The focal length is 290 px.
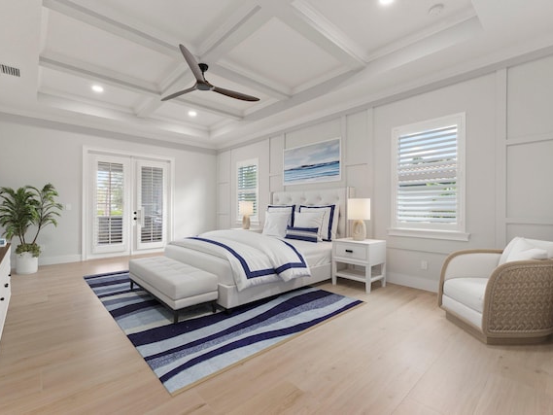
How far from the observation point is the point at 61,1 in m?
2.38

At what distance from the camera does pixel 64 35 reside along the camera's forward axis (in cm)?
302

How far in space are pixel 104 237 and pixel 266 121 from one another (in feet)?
12.6

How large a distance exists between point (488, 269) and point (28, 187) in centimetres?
605

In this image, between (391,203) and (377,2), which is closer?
(377,2)

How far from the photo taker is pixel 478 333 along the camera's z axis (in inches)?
91.9

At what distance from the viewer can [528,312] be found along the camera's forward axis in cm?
219

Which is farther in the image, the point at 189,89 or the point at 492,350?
the point at 189,89

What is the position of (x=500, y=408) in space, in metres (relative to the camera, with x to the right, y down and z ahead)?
(1.16, 1.05, 1.54)

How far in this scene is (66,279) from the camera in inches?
156

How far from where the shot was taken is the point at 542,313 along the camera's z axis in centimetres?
219

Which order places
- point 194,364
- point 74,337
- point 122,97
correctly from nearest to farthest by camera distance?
point 194,364, point 74,337, point 122,97

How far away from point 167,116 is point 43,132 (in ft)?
6.82

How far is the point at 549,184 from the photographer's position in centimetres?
276

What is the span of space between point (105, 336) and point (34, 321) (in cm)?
83

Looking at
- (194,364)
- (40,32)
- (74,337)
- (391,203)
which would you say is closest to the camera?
(194,364)

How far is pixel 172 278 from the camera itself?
2.61 m

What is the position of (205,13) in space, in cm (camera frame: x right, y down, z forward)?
(-67, -184, 271)

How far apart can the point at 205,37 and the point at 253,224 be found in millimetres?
3705

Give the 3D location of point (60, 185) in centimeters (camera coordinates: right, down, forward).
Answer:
(-382, -39, 502)

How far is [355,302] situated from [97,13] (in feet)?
12.3

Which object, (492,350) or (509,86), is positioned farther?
(509,86)

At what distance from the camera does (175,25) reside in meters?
2.88
